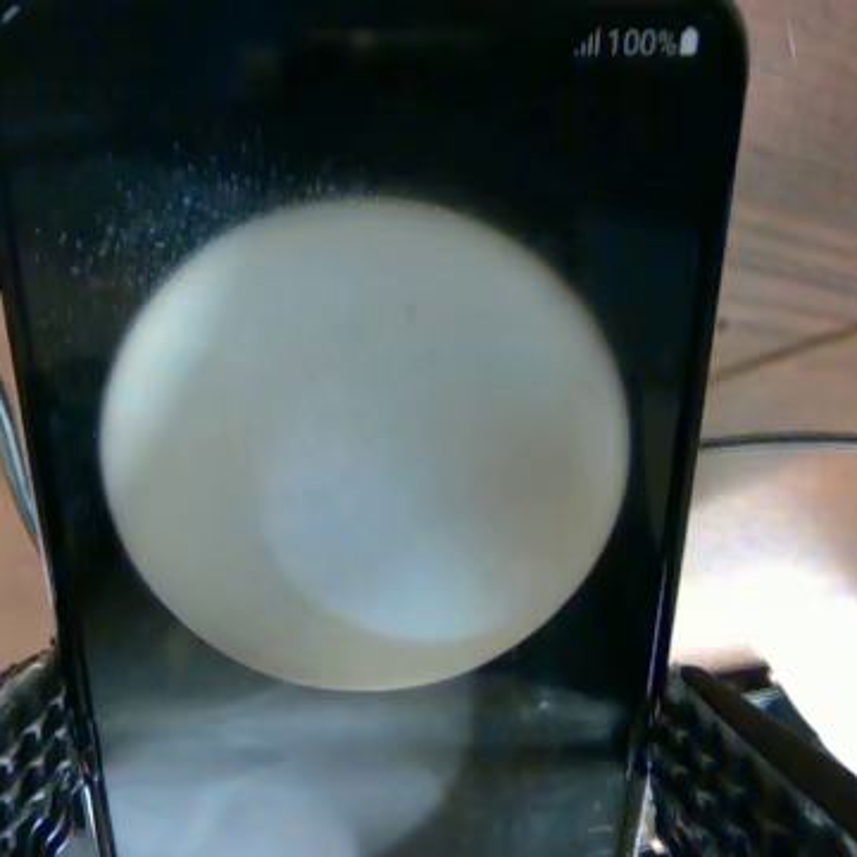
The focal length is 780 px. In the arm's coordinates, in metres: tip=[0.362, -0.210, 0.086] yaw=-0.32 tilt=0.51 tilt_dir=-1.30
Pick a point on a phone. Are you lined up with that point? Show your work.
Phone: at (227, 141)
Going straight down, the gripper lands at: (371, 703)
Offset right in the image ~ -0.004 m
Offset up in the image ~ 0.058 m
Image right, in the arm's axes = (cos(yaw), sin(yaw)) = (cos(-0.32), sin(-0.32)) = (0.949, -0.315)
Image up, in the arm's axes = (-sin(yaw), cos(yaw)) = (0.315, 0.949)
Move = offset right * image right + offset up * image up = -0.004 * (0.949, -0.315) + 0.058 * (0.315, 0.949) = (0.014, 0.056) m
Target = tip + move = (0.362, -0.210) + (0.014, 0.056) = (0.376, -0.154) m
Length of the move = sqrt(0.014**2 + 0.056**2) = 0.058 m
Lined up (within 0.02 m)? 0.058 >= 0.02, so no
